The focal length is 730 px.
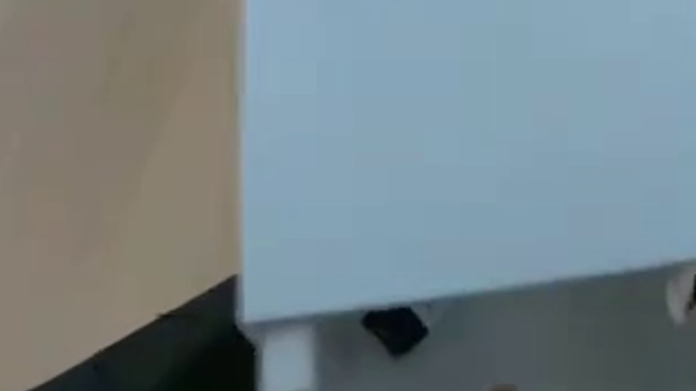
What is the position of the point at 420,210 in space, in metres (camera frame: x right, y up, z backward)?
(0.008, -0.001, -0.073)

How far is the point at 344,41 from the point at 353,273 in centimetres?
2.9

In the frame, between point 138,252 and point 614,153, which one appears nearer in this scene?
point 614,153

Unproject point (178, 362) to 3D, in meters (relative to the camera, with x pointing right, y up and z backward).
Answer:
(-0.017, -0.017, -0.076)

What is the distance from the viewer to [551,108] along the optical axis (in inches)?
3.03

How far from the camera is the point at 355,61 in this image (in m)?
0.084

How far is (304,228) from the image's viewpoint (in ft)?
0.243

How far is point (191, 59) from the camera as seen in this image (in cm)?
16.2

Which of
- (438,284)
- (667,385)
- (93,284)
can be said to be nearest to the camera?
(438,284)

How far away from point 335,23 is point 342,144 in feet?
0.057

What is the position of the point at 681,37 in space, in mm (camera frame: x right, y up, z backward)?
(38, 18, -79)

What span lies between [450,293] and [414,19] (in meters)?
0.034

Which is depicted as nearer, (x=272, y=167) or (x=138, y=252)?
(x=272, y=167)

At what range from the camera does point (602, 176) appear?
0.072 metres

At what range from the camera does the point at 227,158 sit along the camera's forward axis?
148 millimetres

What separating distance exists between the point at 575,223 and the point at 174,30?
121mm

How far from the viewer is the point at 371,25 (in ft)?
0.282

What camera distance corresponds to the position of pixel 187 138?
15.2 cm

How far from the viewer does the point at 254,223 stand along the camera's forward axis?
75 millimetres

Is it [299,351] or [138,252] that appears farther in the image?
[138,252]

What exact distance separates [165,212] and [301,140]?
2.85 inches

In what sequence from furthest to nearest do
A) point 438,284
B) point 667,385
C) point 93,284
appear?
point 93,284, point 667,385, point 438,284

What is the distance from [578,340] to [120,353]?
0.228 ft
